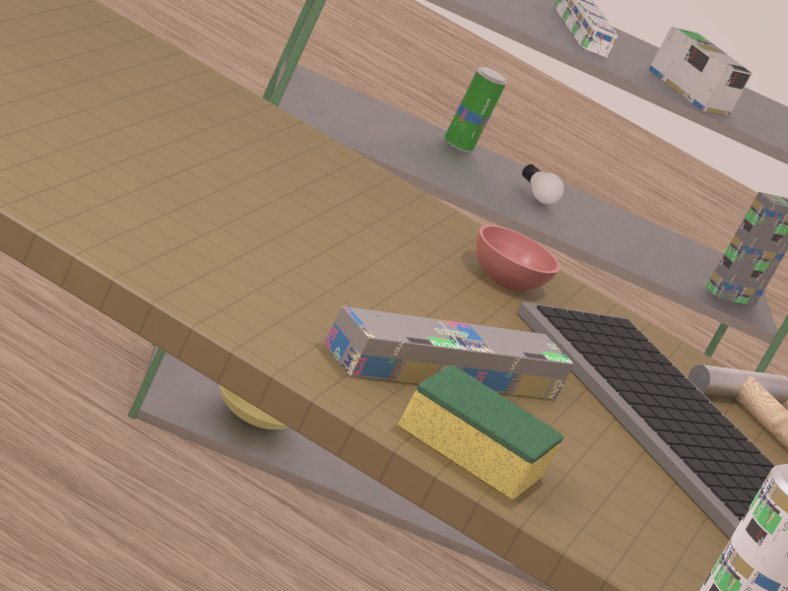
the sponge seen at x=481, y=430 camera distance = 1.57 metres.
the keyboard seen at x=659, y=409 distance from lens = 1.81 metres.
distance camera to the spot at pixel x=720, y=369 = 1.93 metres.
